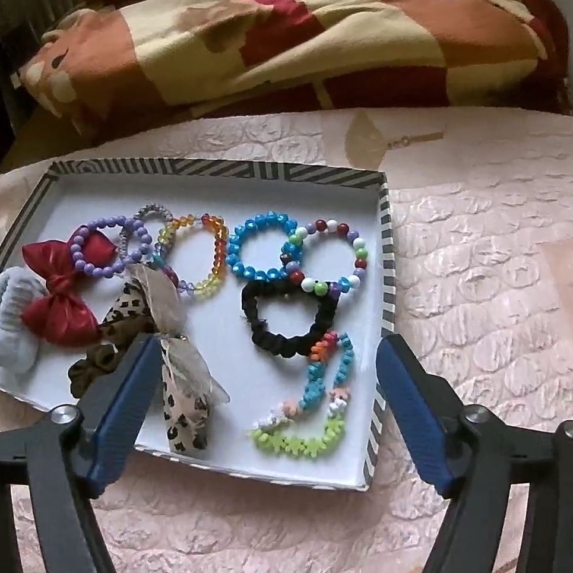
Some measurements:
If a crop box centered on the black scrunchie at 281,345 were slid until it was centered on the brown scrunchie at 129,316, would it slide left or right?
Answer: left
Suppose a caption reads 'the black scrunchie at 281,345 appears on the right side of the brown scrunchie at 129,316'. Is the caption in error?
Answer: no
